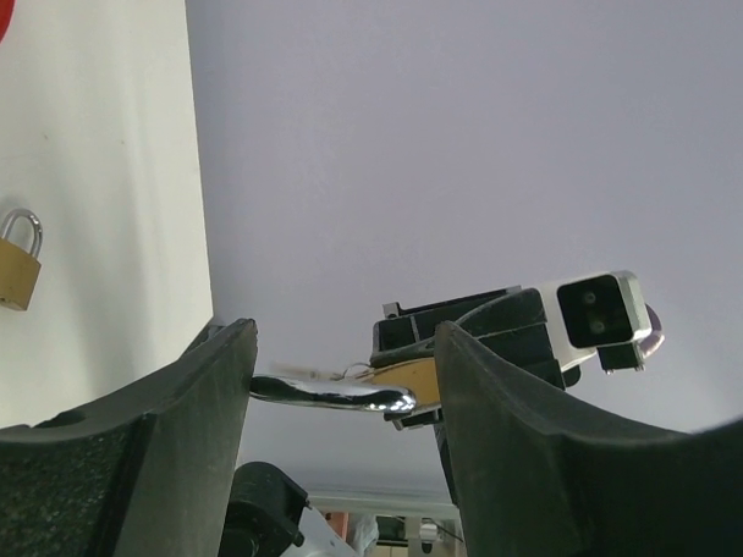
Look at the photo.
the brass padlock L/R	left
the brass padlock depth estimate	0.265 m
